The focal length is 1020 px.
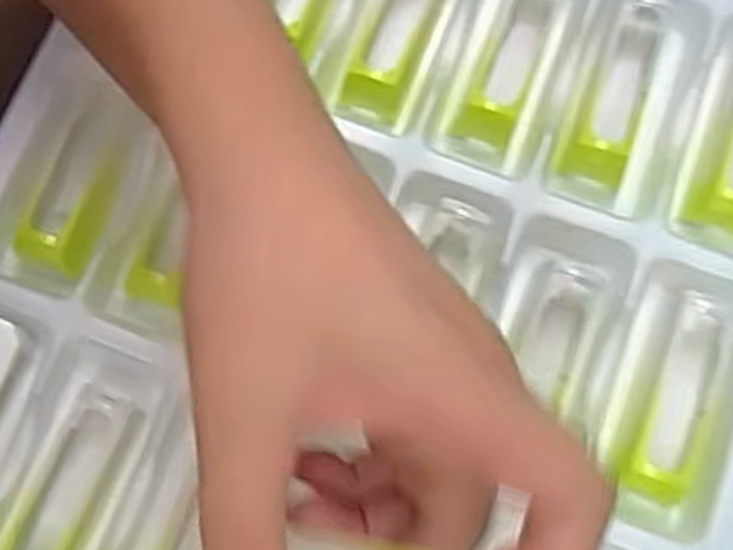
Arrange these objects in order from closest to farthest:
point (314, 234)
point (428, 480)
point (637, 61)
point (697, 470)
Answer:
point (314, 234)
point (428, 480)
point (697, 470)
point (637, 61)

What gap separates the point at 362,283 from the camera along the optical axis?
0.241 meters

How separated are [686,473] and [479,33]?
199mm

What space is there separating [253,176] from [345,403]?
6.1 centimetres

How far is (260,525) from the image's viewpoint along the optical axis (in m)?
0.250

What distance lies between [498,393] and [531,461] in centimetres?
1.7

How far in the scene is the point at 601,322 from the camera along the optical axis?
1.338 ft

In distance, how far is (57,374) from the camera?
374mm

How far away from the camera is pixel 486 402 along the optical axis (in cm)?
24.2

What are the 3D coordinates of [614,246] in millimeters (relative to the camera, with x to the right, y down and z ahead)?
(96, -11, 411)

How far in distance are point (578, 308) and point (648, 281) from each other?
2.8 cm

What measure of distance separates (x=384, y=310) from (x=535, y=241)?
185 millimetres

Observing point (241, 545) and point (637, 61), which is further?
point (637, 61)

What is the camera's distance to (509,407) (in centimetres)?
24.3

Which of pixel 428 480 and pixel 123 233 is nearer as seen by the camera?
pixel 428 480

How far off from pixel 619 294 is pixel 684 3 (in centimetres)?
13.1

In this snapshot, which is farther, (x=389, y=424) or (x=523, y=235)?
(x=523, y=235)

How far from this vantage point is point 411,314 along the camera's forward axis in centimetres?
24.2

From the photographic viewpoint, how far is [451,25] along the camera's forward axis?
0.442 m

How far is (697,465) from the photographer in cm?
38.1

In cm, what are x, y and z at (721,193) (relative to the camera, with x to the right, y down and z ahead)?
(13.6, -3.2, 40.9)

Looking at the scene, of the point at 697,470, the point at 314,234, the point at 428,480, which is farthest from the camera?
the point at 697,470

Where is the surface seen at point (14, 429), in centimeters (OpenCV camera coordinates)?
(-13.3, 5.9, 37.4)
